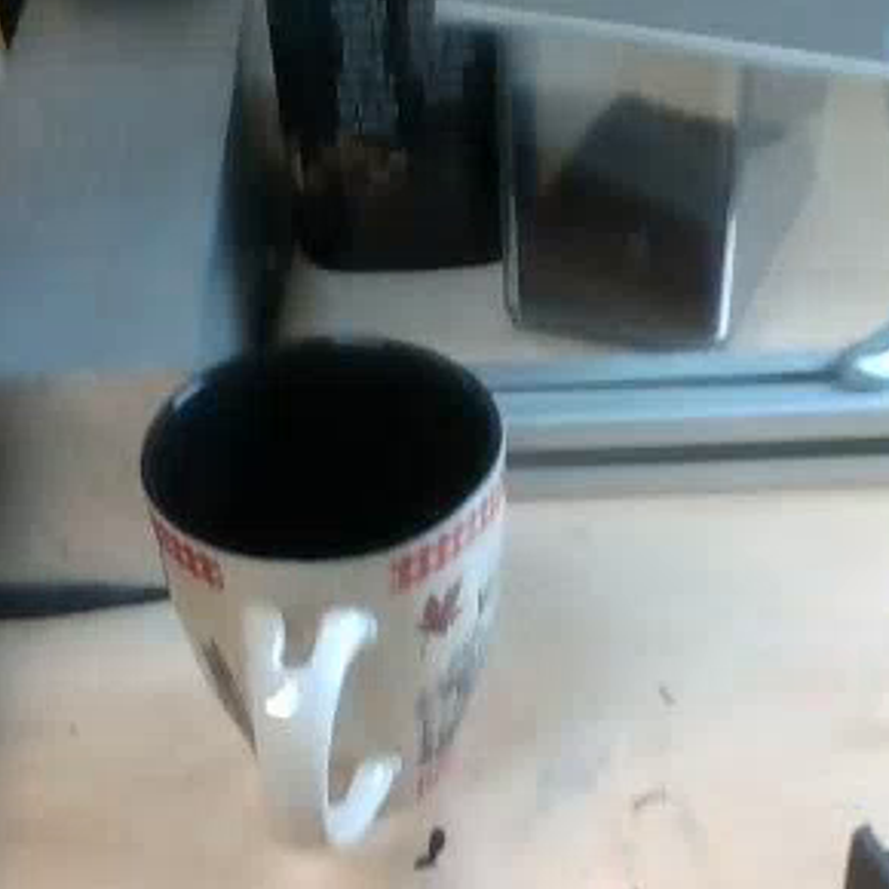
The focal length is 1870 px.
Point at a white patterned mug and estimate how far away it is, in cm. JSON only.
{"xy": [326, 568], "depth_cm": 39.5}
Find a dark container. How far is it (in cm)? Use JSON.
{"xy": [372, 62], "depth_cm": 59.0}
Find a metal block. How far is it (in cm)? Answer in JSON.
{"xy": [96, 246], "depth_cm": 52.8}
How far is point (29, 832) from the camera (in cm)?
47.8
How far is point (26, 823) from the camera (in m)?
0.481
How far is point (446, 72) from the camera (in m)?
0.591
